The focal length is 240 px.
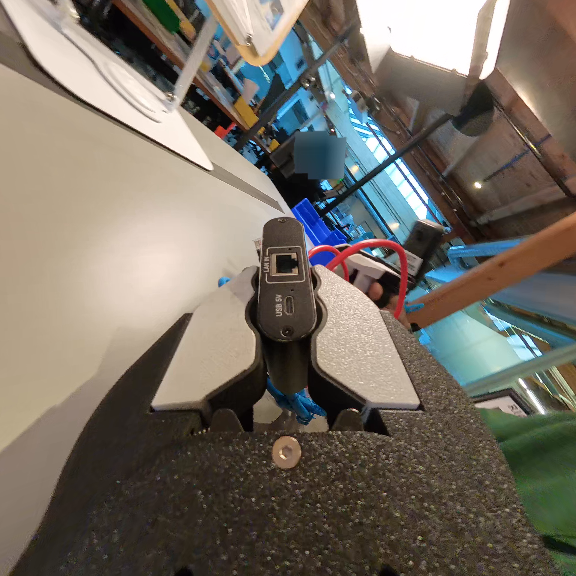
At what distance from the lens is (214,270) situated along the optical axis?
245mm

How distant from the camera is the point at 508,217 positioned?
440.9cm

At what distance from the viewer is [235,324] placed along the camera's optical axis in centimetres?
8.7

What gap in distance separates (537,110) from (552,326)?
3910 millimetres

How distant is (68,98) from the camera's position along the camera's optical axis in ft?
0.68

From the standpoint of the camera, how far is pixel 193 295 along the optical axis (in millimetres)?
198

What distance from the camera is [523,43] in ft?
5.38

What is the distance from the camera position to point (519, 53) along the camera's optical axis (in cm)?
165.0

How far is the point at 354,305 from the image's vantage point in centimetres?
9.6

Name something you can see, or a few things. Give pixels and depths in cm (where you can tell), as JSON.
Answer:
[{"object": "red cord", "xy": [402, 268]}, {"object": "black switch", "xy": [286, 305], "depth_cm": 9.4}]

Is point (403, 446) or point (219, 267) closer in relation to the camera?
point (403, 446)

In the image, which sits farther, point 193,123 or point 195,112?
point 195,112

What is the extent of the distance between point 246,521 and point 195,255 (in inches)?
8.69

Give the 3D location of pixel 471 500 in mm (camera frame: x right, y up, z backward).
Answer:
(34, -39, -44)

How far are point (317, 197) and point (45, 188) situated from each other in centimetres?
252.9

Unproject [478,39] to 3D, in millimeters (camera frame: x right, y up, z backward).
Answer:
(327, 425, -414)

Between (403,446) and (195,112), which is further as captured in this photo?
(195,112)

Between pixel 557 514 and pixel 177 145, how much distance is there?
1.941ft
